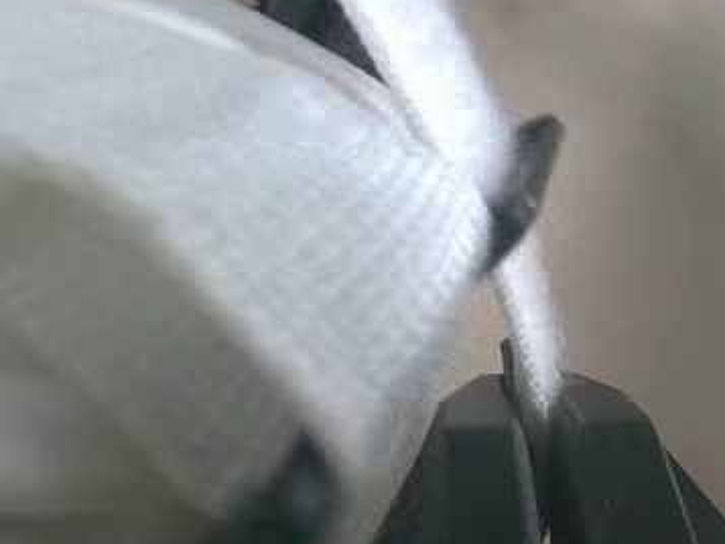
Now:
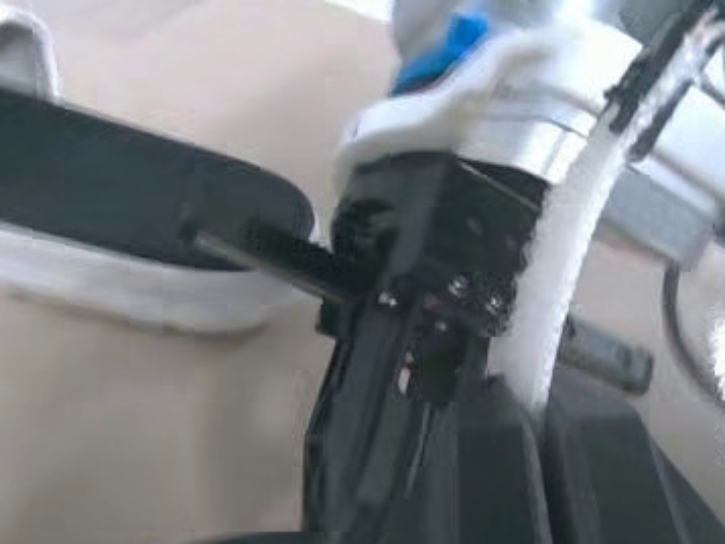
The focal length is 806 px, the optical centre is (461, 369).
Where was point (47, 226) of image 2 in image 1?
out of view
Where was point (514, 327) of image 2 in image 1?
moved
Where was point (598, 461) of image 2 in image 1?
on the gripper
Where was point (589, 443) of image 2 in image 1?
on the gripper
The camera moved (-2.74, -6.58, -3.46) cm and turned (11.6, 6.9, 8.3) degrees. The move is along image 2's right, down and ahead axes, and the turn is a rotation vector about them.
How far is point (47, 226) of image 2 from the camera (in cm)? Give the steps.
In image 1: out of view, so can't triangulate
Depth by eye: about 23.2 cm
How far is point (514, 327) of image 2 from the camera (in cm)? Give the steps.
In image 1: it moved, so can't triangulate
Depth by eye: about 8.5 cm
